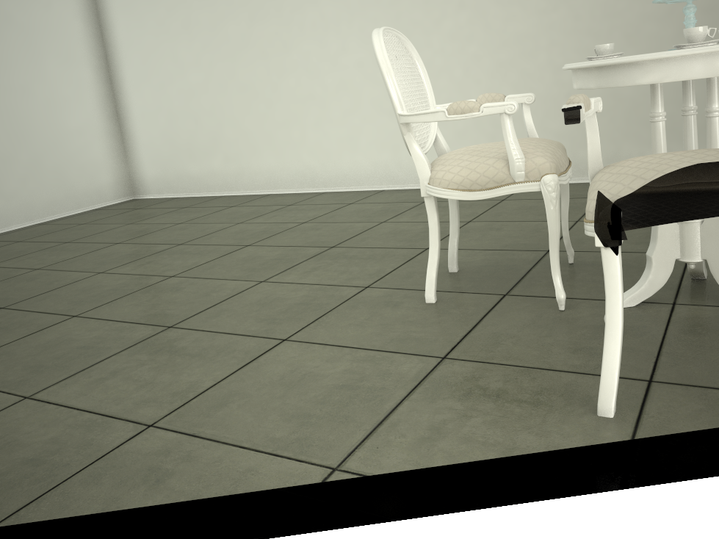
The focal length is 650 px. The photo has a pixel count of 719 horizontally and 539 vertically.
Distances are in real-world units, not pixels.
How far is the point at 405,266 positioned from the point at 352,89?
266 cm

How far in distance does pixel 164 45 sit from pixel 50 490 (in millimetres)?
5431

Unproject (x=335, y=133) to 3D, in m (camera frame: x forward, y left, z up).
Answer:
(5.46, 0.21, 1.16)

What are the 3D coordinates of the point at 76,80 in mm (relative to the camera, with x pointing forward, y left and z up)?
(6350, 2822, 1883)

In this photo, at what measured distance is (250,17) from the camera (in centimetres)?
556

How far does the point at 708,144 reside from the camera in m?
2.00

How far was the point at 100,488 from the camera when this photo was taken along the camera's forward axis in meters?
1.57

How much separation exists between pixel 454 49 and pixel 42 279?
3.19 m

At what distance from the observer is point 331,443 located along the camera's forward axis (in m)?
1.63

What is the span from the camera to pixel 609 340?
1.54 metres

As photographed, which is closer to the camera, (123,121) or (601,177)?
(601,177)

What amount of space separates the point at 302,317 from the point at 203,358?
437 millimetres

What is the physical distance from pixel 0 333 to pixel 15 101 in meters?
3.83

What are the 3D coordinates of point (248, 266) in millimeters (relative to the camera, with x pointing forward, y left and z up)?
(3446, 587, 19)

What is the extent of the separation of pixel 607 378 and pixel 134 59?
612cm

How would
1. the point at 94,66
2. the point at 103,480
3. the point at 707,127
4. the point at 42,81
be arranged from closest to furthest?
the point at 103,480
the point at 707,127
the point at 42,81
the point at 94,66

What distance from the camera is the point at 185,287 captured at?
320 cm

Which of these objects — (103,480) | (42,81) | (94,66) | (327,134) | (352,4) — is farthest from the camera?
(94,66)

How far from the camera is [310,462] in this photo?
1561mm

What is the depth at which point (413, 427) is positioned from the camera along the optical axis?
1.65 meters

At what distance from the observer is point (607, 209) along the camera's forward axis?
4.87 feet

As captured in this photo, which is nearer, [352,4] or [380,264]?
[380,264]

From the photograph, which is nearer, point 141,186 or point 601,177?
point 601,177
